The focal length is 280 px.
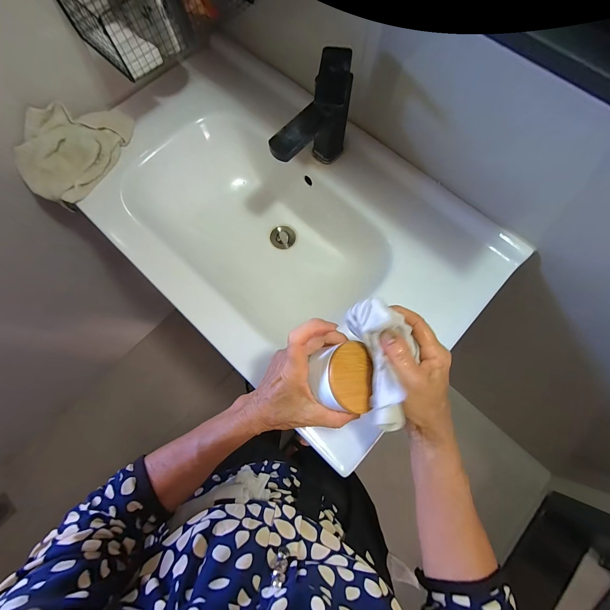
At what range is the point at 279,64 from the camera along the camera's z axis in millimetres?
628

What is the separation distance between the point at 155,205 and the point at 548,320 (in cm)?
136.3

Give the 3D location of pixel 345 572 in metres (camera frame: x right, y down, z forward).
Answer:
(0.034, 0.228, 0.240)

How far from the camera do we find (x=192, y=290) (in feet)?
1.605

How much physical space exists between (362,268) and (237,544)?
437 mm

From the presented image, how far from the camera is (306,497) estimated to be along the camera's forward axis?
349 mm

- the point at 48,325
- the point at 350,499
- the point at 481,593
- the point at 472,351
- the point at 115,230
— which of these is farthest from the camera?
the point at 472,351

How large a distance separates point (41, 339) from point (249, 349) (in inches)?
41.06

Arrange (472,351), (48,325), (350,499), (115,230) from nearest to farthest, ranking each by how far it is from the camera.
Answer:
(350,499) → (115,230) → (48,325) → (472,351)

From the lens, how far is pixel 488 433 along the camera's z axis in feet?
4.015

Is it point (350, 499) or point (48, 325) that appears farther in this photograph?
point (48, 325)

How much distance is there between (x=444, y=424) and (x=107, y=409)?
1.514 meters

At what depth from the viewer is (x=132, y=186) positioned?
1.800 ft

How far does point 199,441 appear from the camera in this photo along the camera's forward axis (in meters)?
0.287

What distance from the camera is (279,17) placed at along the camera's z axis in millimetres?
569

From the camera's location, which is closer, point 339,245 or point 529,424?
point 339,245

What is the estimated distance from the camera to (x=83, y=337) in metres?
1.123

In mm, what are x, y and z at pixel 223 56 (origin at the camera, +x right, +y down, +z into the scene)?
(-191, -583, 658)

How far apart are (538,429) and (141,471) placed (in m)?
1.397

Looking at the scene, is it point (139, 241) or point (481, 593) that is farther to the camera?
point (139, 241)

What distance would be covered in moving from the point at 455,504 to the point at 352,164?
538 mm

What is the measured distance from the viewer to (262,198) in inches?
25.71

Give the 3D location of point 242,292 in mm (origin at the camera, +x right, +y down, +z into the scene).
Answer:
(-118, -24, 530)
